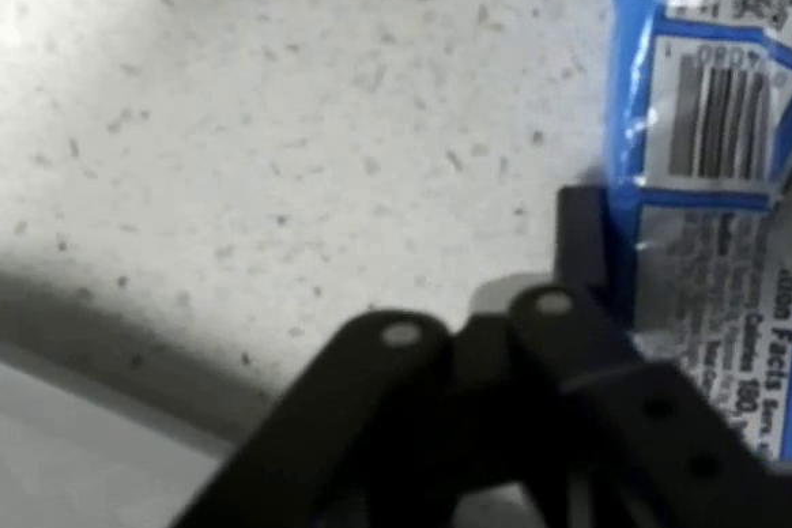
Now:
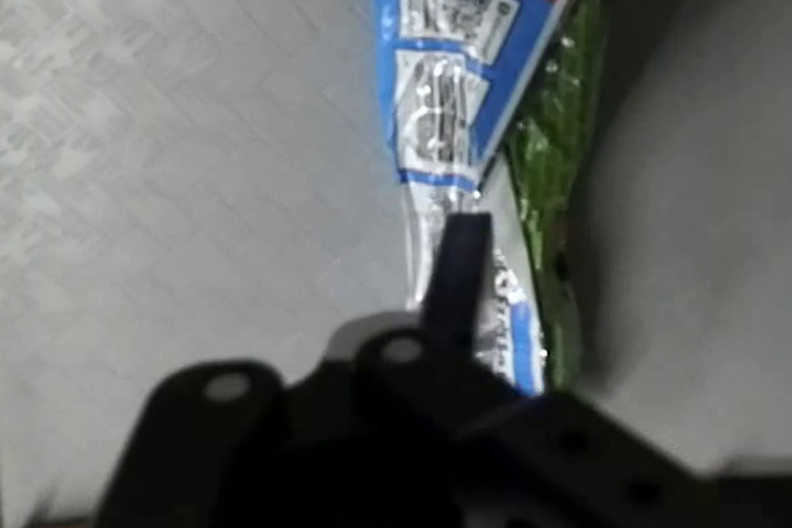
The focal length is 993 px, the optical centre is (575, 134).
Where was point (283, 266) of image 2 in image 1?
out of view
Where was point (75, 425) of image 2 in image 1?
out of view
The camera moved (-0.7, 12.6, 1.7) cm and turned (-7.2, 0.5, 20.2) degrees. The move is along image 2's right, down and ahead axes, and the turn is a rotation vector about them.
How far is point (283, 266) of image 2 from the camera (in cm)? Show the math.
Match in image 1: out of view, so can't triangulate
Depth: about 21.9 cm
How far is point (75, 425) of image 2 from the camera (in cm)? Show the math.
Match in image 1: out of view, so can't triangulate
Depth: about 23.1 cm
